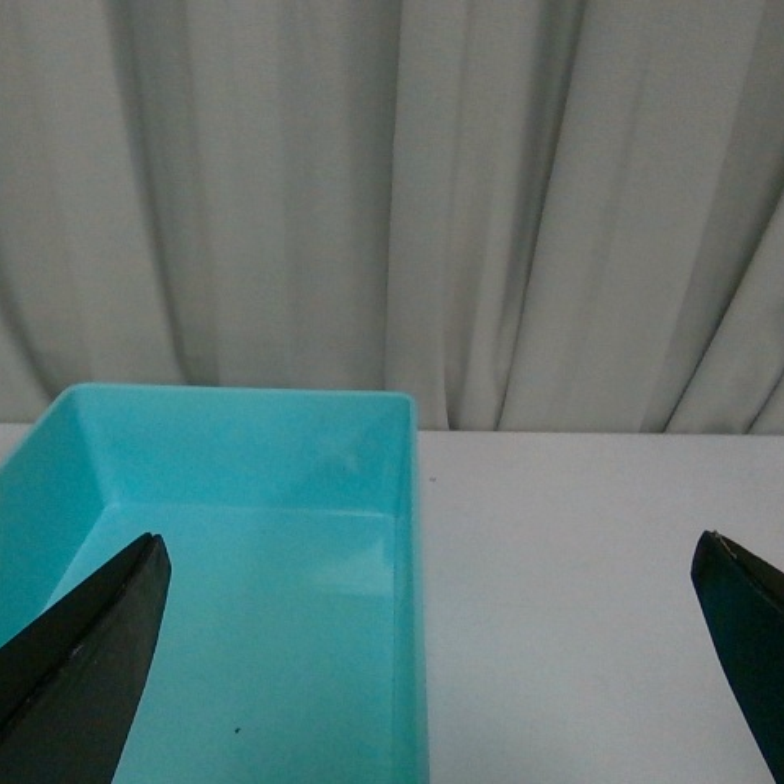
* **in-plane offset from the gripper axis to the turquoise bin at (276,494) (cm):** left by 7.2, then down by 23.7
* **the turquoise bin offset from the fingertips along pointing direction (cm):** 31.3
